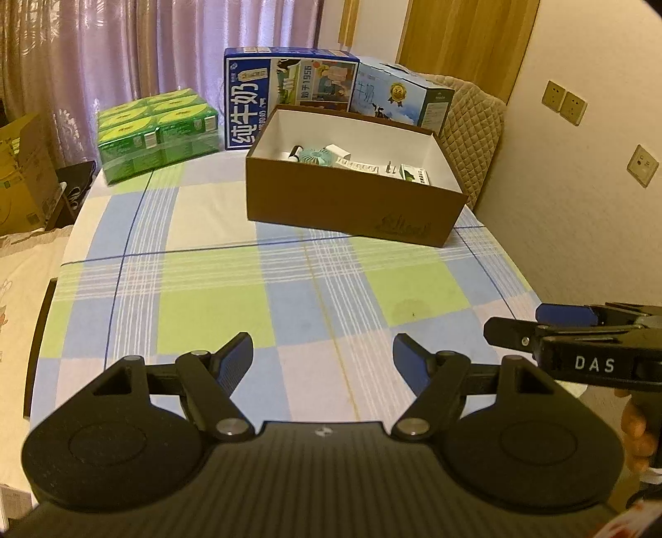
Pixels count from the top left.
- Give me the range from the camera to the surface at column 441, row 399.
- around 70 mm
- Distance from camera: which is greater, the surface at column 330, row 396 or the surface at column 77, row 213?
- the surface at column 77, row 213
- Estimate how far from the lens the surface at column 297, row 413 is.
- around 303 mm
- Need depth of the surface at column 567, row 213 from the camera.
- around 761 mm
